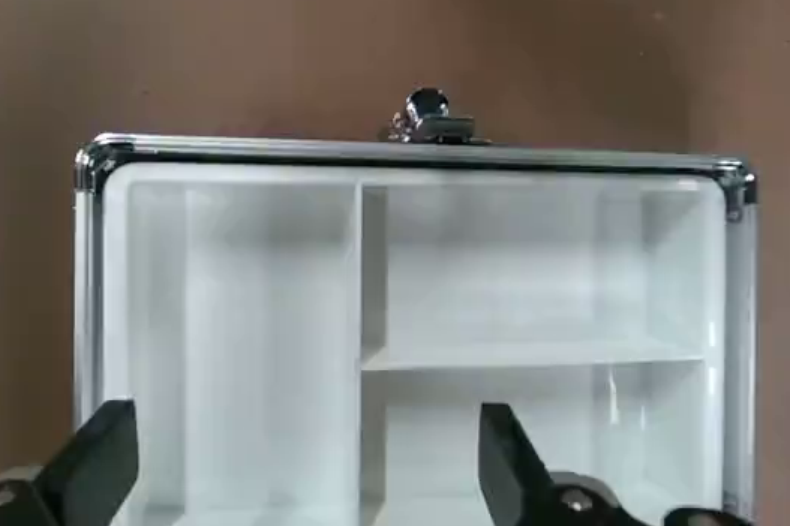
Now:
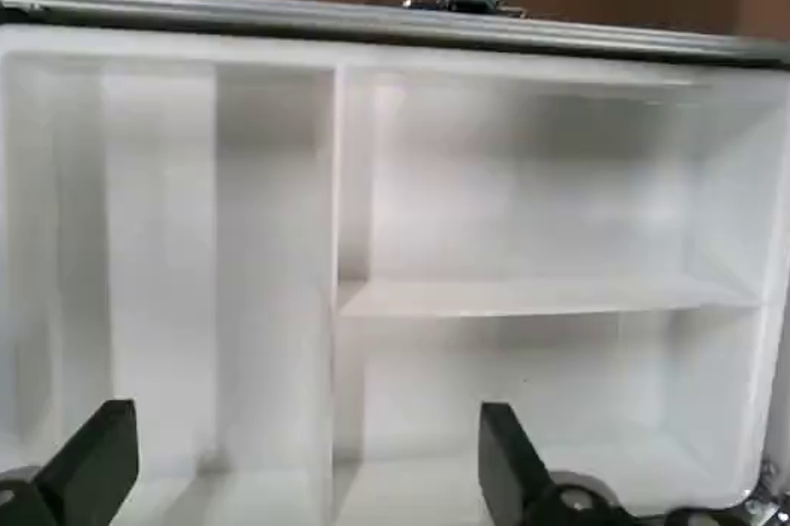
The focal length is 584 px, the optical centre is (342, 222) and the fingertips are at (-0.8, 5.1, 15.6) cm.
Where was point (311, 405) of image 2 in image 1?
[343, 449]
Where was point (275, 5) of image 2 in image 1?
[312, 144]
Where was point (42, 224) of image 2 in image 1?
[143, 305]
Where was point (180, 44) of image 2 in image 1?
[247, 172]
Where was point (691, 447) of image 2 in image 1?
[668, 486]
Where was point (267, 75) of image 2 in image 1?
[306, 190]
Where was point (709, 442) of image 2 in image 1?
[681, 480]
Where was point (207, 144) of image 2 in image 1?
[264, 242]
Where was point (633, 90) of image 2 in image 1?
[582, 193]
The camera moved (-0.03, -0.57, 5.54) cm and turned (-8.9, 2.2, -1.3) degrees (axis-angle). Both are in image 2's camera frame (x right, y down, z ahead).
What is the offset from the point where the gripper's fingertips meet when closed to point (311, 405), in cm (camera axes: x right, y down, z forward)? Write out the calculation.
In image 1: (343, 449)
Lens distortion: small
With the camera's turn undone = (343, 449) rotated by (8.9, -2.2, 1.3) degrees = (317, 350)
Shift in y = 350 - 405 = -55 px
Pixels from centre = 350 - 222 = 128 px
Depth = (focal length * move down - pixels from centre * move ahead) / shift = (584 * (-0.57) - 128 * 5.54) / (-55) = (-332.88 - 709.12) / (-55) = -1042 / (-55) = 18.9 cm
Right of the camera = (x - centre x) * depth / focal length = (311 - 342) * 18.9 / 584 = -1.0 cm
Down from the camera = (y - centre y) * depth / focal length = (405 - 222) * 18.9 / 584 = 5.9 cm
Offset = (right, down, depth) - fingertips = (-1.0, 5.9, 18.9) - (-0.8, 5.1, 15.6) = (-0.2, 0.8, 3.3) cm
Is that point where the fingertips would close? no
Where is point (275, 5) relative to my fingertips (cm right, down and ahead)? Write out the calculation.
In image 1: (312, 144)
Lens distortion: small
With the camera's turn undone = (312, 144) rotated by (8.9, -2.2, 1.3) degrees = (291, 48)
Shift in y = 48 - 5 = 43 px
Pixels from centre = 48 - 222 = -174 px
Depth = (focal length * move down - pixels from centre * move ahead) / shift = (584 * (-0.57) - (-174) * 5.54) / 43 = (-332.88 - (-963.96)) / 43 = 631.08 / 43 = 14.7 cm
Right of the camera = (x - centre x) * depth / focal length = (275 - 342) * 14.7 / 584 = -1.7 cm
Down from the camera = (y - centre y) * depth / focal length = (5 - 222) * 14.7 / 584 = -5.5 cm
Offset = (right, down, depth) - fingertips = (-1.7, -5.5, 14.7) - (-0.8, 5.1, 15.6) = (-0.9, -10.6, -0.9) cm
Is that point where the fingertips would close? no
